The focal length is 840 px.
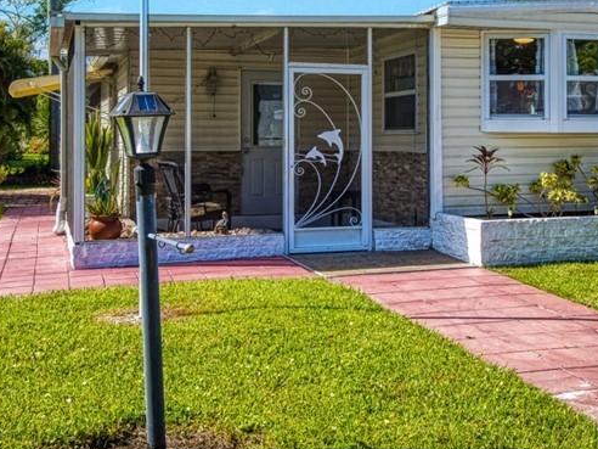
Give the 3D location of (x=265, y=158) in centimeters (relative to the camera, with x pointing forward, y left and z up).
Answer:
(1179, 45, 92)

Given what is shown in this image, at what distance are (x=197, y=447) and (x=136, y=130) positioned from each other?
4.72 feet

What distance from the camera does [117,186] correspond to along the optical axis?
11.1 metres

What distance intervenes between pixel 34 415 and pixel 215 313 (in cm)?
228

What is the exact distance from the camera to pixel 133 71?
35.9ft

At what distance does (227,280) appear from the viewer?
25.5 feet

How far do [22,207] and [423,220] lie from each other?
8076 mm

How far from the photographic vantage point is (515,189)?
9184mm

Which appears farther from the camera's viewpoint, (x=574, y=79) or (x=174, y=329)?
(x=574, y=79)

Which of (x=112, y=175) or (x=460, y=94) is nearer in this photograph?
(x=460, y=94)

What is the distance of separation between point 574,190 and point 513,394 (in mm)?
5587

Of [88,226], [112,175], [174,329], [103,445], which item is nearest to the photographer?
[103,445]

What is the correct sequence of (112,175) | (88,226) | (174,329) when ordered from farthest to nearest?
(112,175) → (88,226) → (174,329)

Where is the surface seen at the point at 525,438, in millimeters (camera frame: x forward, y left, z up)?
(3903, -1043, -976)

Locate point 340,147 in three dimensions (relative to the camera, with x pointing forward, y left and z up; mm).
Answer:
(9556, -481, 874)

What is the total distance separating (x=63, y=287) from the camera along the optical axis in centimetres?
760

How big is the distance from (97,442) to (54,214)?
33.1 ft

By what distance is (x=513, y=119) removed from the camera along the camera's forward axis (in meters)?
9.35

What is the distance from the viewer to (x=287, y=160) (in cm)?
911

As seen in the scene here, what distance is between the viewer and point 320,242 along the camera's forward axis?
9496 millimetres

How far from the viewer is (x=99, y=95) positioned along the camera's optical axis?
52.6ft

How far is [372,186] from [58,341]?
5550 millimetres

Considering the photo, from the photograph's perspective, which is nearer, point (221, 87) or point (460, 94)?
point (460, 94)
